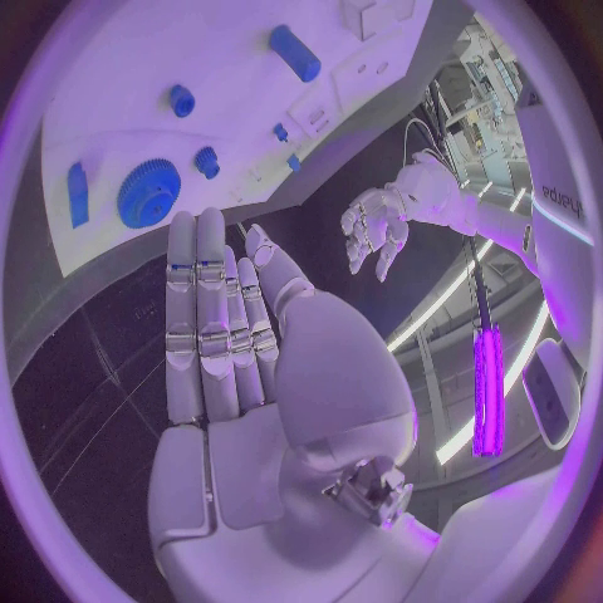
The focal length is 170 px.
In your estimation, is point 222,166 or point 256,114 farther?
point 222,166

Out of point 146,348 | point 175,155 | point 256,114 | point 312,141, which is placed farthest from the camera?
point 146,348

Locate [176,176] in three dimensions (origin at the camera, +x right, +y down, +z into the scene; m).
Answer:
(-0.107, -0.089, 0.114)

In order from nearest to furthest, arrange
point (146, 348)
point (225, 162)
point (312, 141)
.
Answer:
point (225, 162) < point (312, 141) < point (146, 348)

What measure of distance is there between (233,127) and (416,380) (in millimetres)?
3148

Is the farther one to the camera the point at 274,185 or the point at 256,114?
the point at 274,185

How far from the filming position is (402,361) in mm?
2446

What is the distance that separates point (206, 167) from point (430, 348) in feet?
11.348

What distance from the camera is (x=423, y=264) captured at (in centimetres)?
111.4

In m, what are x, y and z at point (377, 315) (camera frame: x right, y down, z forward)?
(0.649, 0.099, 1.252)

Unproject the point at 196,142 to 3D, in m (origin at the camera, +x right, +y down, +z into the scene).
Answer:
(-0.088, -0.112, 0.110)

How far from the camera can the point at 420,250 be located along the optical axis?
1.077 meters

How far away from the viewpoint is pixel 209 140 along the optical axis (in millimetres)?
118

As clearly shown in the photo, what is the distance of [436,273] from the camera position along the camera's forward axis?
113.5cm

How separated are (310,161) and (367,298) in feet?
3.375

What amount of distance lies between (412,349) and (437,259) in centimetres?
183.2

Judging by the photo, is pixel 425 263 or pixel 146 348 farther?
pixel 425 263

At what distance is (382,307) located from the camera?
1230 millimetres

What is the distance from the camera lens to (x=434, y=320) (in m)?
2.544

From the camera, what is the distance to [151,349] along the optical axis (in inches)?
19.93

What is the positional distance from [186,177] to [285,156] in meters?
0.182

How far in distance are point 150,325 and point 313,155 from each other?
72.8cm

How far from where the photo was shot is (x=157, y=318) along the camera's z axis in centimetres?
55.4
